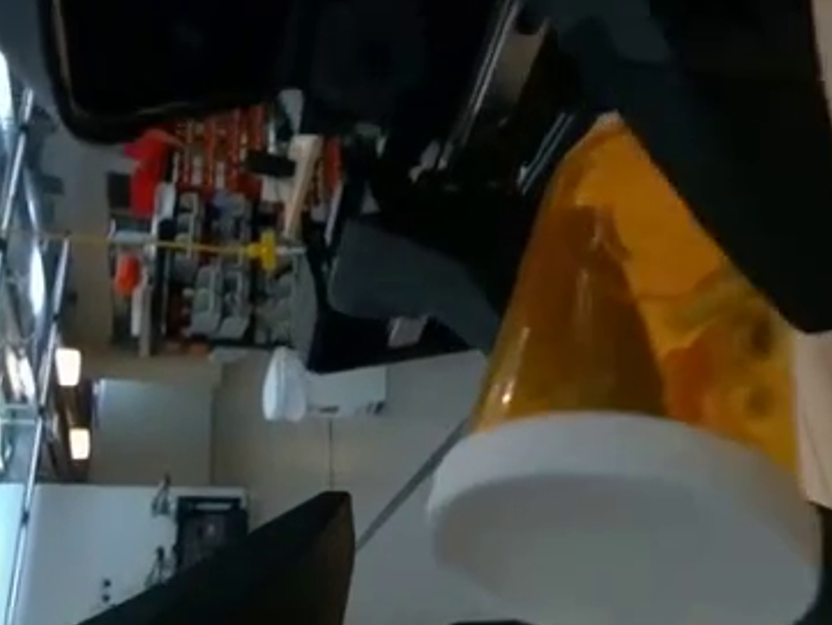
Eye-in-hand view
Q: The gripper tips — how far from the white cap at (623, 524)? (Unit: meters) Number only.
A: 0.029
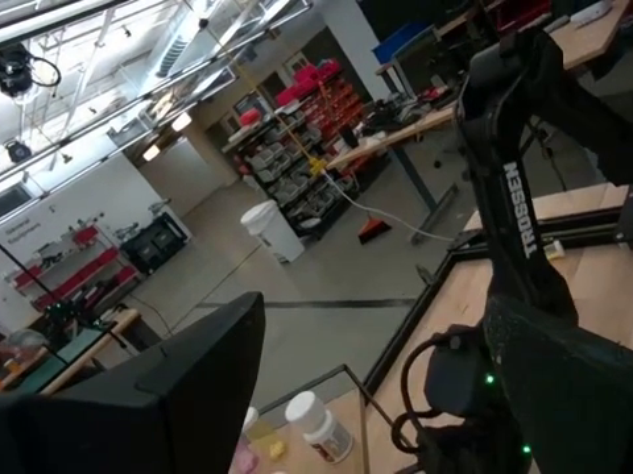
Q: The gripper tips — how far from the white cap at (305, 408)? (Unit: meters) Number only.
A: 0.314
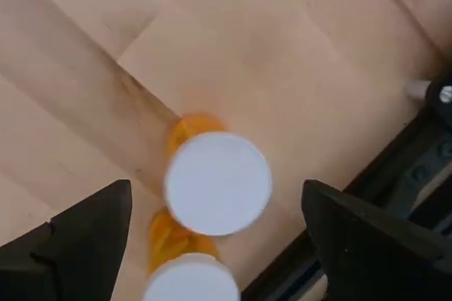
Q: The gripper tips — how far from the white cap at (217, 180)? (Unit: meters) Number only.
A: 0.024
